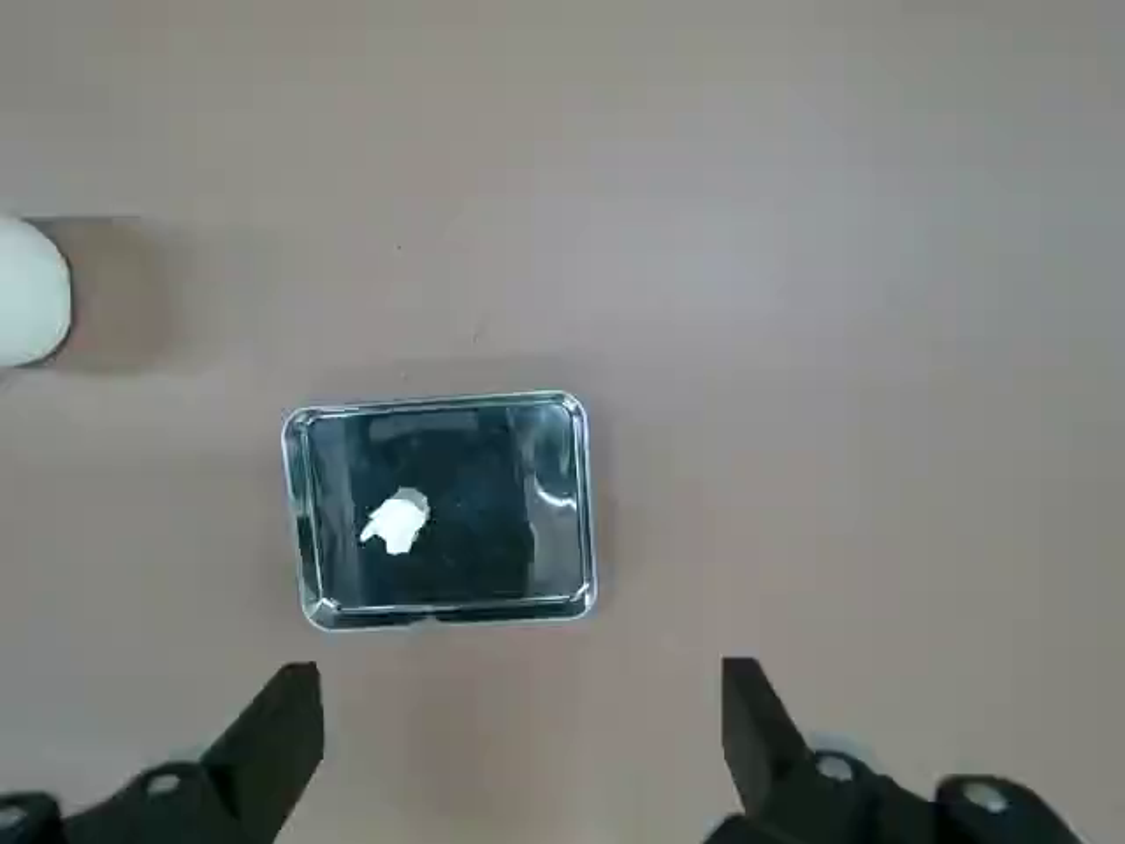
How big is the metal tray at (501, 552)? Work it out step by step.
Actual size ≈ 26.4 cm
Edge pixels: (294, 519), (589, 503)
Apparent size = √((589 - 294)² + (519 - 503)²) = 295 px
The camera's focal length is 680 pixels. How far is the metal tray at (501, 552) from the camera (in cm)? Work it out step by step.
Distance from the camera = focal length × actual size / apparent size = 680 × 26.4 / 295 = 60.9 cm
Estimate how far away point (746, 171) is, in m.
0.568
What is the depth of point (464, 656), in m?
0.627
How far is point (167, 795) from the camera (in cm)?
9.3
